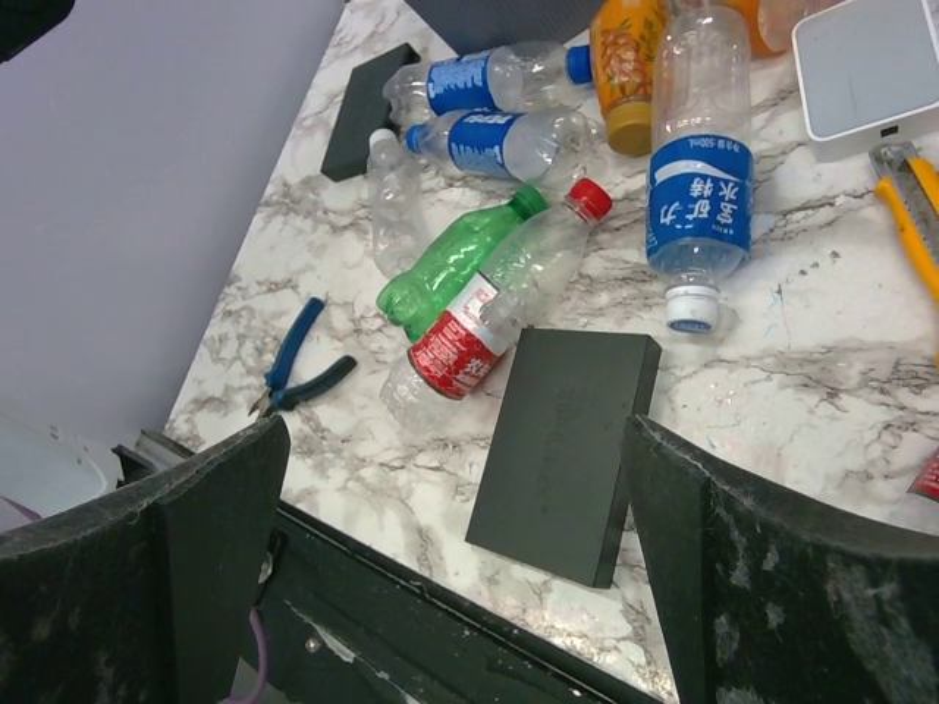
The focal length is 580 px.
- Does the distance from the fingertips to the green bottle at (415,297), in a straight line, come to at most 400 mm?
[A] No
[B] Yes
- [B] Yes
- Should the robot shift its gripper right or left to make more space between the gripper and the blue-labelled bottle at (702,160)?
[A] right
[B] left
- [B] left
- Relative to the photo, should the green bottle at (415,297) be pushed down or up so it arrives at the blue-labelled bottle at (702,160)?
[A] down
[B] up
- [B] up
